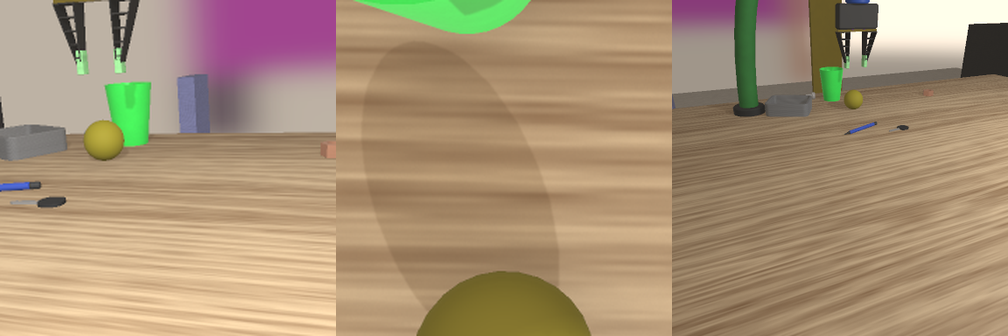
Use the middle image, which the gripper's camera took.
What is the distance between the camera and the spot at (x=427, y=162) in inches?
8.9 inches
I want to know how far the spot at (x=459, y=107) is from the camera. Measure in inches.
8.9 inches
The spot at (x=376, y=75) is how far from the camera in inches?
9.0 inches
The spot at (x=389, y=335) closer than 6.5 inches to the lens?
no
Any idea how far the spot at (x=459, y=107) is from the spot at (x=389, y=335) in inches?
3.3 inches
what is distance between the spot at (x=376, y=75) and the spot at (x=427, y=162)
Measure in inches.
1.3 inches
